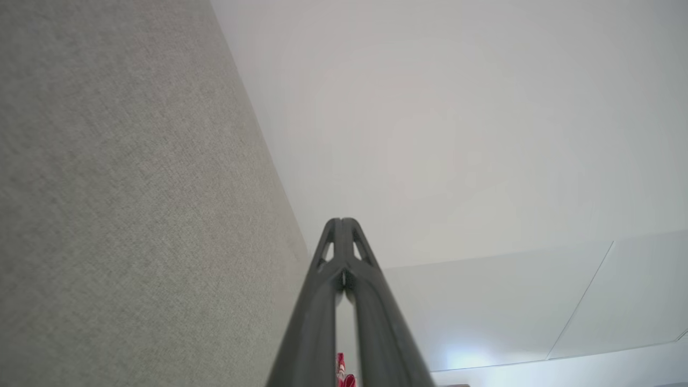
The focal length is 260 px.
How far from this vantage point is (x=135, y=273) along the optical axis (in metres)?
0.150

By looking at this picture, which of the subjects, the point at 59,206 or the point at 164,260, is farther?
the point at 164,260

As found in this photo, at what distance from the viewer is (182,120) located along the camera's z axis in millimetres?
204

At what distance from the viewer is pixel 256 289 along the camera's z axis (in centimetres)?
26.8

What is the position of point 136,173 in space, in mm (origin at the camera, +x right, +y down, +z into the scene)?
(-126, -6, 159)

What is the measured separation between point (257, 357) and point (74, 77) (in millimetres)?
258

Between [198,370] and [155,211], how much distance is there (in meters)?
0.118

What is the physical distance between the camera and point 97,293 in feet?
0.424

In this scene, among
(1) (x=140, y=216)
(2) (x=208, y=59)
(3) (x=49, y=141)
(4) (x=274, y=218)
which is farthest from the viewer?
(4) (x=274, y=218)

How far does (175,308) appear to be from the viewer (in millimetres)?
171

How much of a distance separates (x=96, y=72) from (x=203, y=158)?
0.091 meters

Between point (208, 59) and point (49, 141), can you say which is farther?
point (208, 59)

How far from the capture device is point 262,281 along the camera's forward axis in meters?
0.285

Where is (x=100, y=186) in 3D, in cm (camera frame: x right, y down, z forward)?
(-13.1, 0.1, 13.8)

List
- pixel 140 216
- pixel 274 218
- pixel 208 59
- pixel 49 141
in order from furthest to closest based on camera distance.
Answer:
pixel 274 218, pixel 208 59, pixel 140 216, pixel 49 141

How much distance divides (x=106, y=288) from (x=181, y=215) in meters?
0.065

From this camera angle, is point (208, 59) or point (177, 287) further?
point (208, 59)

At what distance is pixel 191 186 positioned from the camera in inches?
7.91

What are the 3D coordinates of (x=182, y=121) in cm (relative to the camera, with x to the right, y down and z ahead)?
(-12.4, -4.9, 20.4)

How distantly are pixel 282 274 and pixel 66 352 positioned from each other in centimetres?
24.1

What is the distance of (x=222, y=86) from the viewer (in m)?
0.276

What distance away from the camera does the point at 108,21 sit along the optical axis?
0.154m

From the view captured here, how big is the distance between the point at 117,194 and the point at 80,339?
0.245ft
